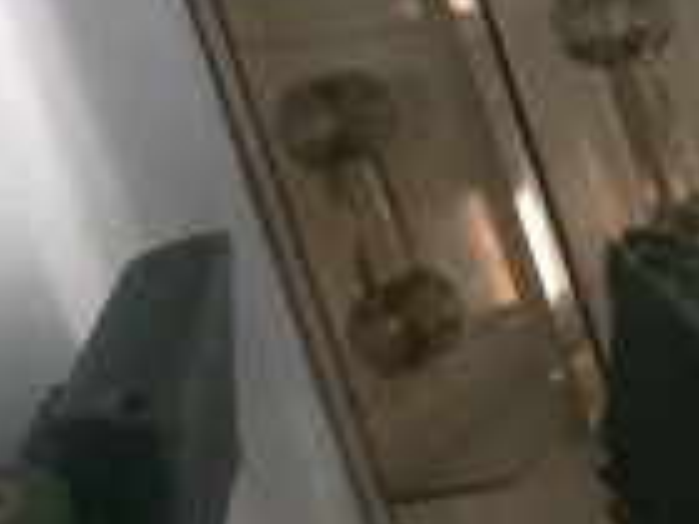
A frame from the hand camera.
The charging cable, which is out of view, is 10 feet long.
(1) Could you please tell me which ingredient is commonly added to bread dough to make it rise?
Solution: Yeast
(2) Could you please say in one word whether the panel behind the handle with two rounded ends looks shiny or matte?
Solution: Shiny
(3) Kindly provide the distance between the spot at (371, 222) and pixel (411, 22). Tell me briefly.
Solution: 2.4 cm
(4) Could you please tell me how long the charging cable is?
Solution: 10 feet
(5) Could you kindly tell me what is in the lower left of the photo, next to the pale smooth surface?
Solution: A dark gripper finger is in the lower left, in front of the pale surface.
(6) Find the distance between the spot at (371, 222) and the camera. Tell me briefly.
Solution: About 13.2 cm from the camera.
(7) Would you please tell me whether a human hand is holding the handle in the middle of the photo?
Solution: No, there is no human hand holding the handle.
